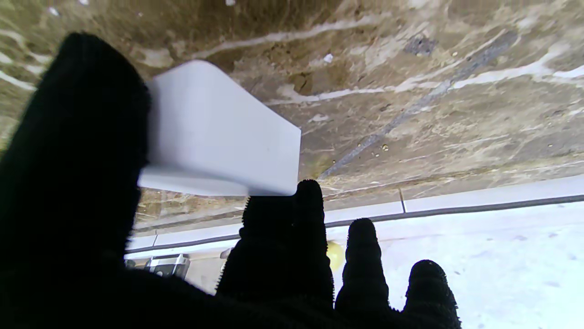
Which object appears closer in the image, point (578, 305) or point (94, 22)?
point (94, 22)

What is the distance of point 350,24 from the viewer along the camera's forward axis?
0.110 metres

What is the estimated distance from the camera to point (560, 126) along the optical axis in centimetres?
19.9

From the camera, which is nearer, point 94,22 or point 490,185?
point 94,22

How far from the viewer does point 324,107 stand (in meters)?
0.164

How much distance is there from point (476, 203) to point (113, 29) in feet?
1.362

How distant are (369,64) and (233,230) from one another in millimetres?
384

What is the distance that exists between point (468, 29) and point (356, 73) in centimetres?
5.4

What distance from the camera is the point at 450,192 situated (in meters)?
0.351

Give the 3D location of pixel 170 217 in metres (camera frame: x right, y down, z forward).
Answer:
(-0.209, 0.082, 0.417)

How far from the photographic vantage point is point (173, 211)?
1.257 ft

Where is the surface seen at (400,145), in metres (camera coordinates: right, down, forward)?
(0.094, -0.021, 0.222)

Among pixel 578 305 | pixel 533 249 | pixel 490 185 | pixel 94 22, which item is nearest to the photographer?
pixel 94 22

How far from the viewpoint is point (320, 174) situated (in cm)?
27.4

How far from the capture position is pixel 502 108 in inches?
6.89

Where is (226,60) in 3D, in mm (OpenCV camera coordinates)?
(-34, -54, 124)

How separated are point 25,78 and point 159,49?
0.079 metres

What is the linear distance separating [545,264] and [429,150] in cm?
20.1

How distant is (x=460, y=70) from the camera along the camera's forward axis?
0.139 m

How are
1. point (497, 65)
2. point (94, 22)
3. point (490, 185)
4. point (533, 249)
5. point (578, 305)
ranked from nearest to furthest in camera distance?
point (94, 22) < point (497, 65) < point (578, 305) < point (533, 249) < point (490, 185)

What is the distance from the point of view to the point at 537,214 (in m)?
0.304

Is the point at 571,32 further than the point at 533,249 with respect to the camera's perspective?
No

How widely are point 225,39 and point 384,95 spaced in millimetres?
99
